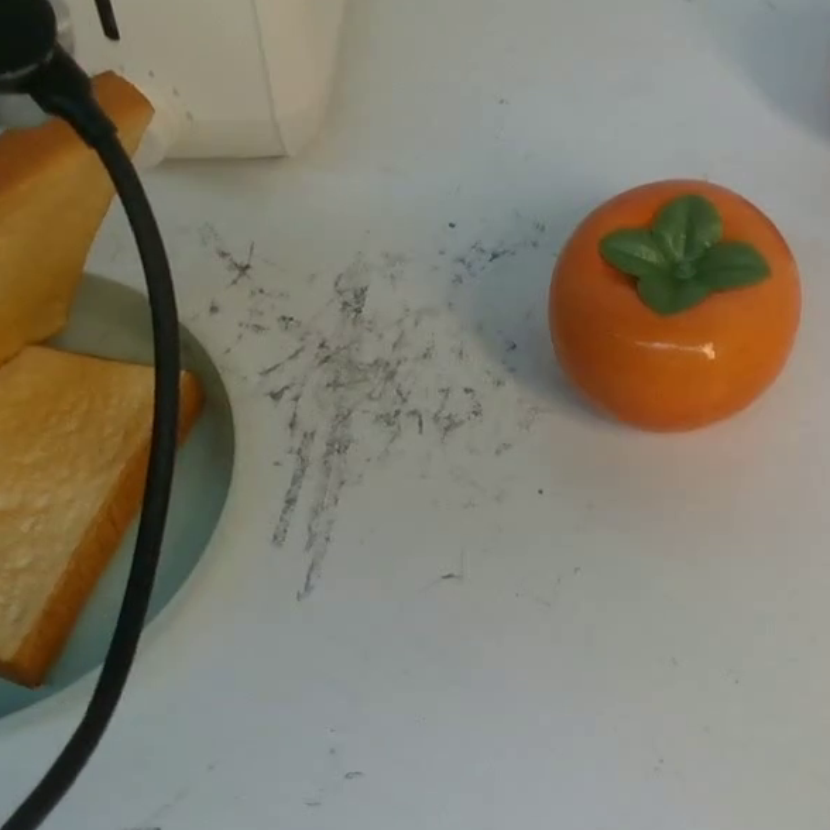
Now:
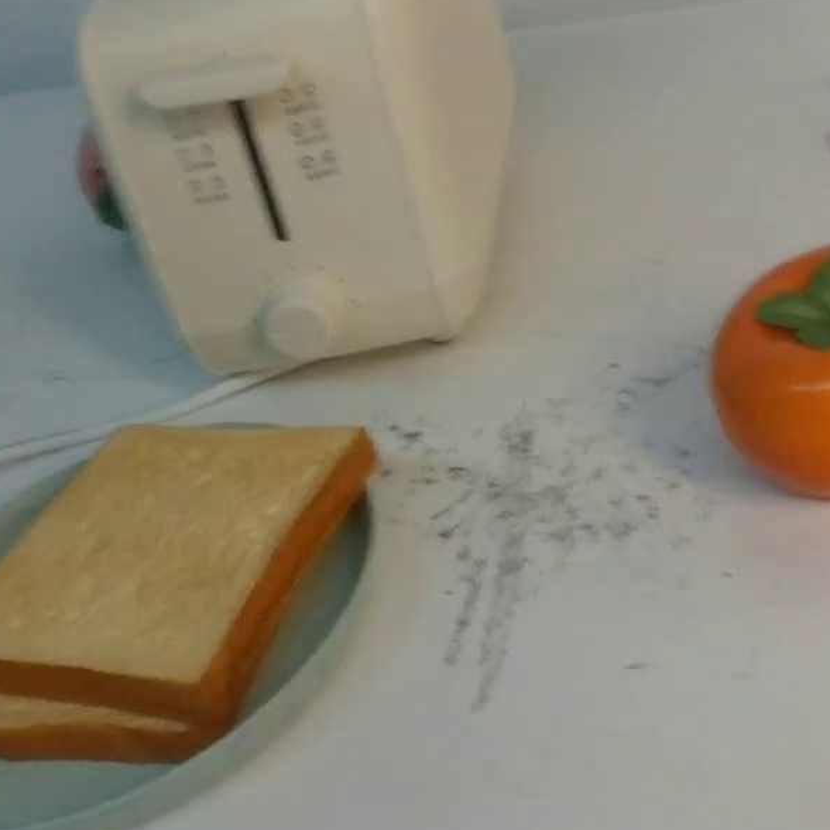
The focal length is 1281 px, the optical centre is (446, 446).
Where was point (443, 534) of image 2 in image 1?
[273, 395]
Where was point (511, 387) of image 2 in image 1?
[347, 232]
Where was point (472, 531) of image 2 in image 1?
[301, 396]
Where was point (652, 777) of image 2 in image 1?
[455, 688]
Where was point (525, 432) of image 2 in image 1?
[359, 288]
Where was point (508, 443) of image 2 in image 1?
[341, 299]
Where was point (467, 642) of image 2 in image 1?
[293, 527]
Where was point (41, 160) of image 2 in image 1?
out of view
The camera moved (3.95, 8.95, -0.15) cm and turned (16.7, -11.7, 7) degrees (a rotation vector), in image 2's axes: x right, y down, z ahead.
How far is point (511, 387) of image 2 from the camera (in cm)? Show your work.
Same point in image 1: (347, 232)
Lens distortion: small
Without the rotation = (347, 232) rotated by (-16.7, 11.7, -7) degrees = (608, 606)
Shift in y = 606 - 387 = 219 px
Pixels from centre = 606 - 446 = 160 px
Depth = (focal length * move down - pixels from centre * move ahead) / shift = (1281 * 8.95 - 160 * (-0.15)) / 219 = (11464.95 - (-24)) / 219 = 11488.95 / 219 = 52.5 cm
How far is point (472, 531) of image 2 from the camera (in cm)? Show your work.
Same point in image 1: (301, 396)
Lens distortion: small
Without the rotation = (301, 396) rotated by (-16.7, 11.7, -7) degrees = (583, 779)
Shift in y = 779 - 531 = 248 px
Pixels from centre = 779 - 446 = 333 px
Depth = (focal length * move down - pixels from centre * move ahead) / shift = (1281 * 8.95 - 333 * (-0.15)) / 248 = (11464.95 - (-49.95)) / 248 = 11514.9 / 248 = 46.4 cm
